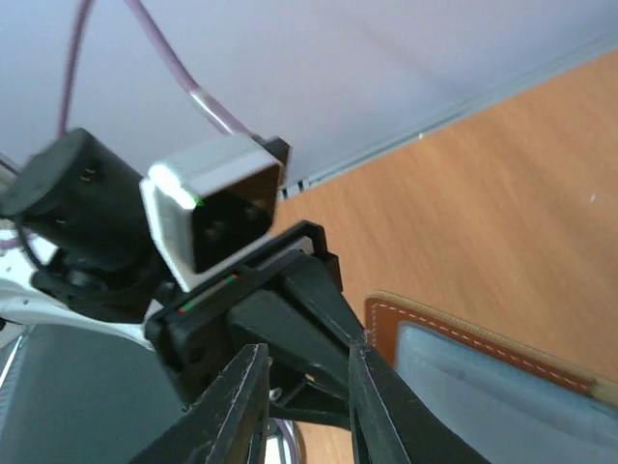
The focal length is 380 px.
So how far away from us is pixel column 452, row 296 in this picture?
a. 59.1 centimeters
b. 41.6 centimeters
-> b
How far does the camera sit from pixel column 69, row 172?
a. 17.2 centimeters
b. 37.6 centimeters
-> a
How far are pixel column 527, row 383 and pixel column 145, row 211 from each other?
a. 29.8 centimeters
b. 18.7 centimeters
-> b
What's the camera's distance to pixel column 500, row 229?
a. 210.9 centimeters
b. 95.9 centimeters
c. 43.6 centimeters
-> c
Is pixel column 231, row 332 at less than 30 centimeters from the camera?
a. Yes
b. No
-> a
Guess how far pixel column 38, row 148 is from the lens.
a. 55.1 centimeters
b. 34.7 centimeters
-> a
